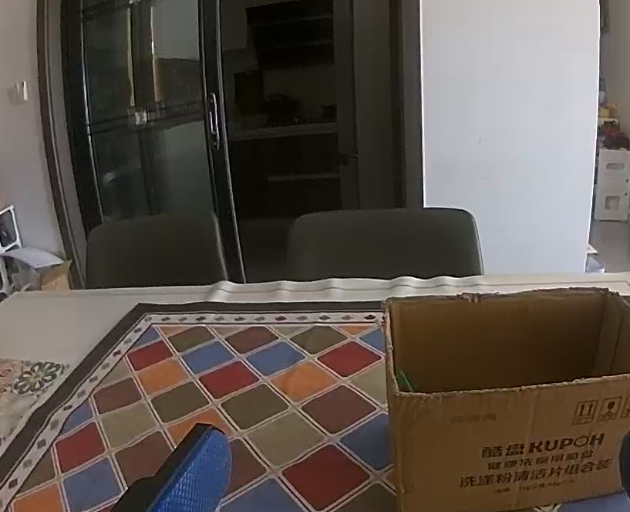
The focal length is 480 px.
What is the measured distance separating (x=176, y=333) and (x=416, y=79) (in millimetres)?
1091

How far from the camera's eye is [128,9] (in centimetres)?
164.7

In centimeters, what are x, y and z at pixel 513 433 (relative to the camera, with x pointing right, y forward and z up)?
(14.2, 30.7, -13.1)

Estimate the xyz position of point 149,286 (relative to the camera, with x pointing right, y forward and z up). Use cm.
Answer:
(-38.5, 104.5, -6.2)

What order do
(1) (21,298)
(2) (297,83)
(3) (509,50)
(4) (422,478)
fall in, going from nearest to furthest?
1. (4) (422,478)
2. (1) (21,298)
3. (3) (509,50)
4. (2) (297,83)

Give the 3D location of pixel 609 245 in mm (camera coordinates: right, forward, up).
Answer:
(2002, 2803, 98)

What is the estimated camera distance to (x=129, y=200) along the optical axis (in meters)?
1.950

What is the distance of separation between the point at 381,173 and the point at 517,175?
0.505 m

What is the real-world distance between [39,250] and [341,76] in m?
1.538

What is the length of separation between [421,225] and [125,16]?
157.3 centimetres

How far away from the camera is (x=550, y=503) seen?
0.339 m

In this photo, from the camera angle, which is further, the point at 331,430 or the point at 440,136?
the point at 440,136

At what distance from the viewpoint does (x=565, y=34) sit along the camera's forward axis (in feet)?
4.139

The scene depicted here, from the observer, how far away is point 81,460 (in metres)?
0.484

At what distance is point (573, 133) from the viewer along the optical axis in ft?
4.494

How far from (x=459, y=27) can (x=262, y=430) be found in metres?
1.330

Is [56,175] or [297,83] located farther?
[297,83]

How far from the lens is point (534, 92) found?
1.353 meters

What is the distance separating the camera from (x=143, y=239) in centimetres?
106.5

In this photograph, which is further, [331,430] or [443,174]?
[443,174]

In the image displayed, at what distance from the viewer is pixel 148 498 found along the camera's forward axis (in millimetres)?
86

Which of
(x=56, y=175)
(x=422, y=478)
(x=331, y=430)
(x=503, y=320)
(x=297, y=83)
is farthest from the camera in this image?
(x=297, y=83)

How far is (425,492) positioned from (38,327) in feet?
2.762
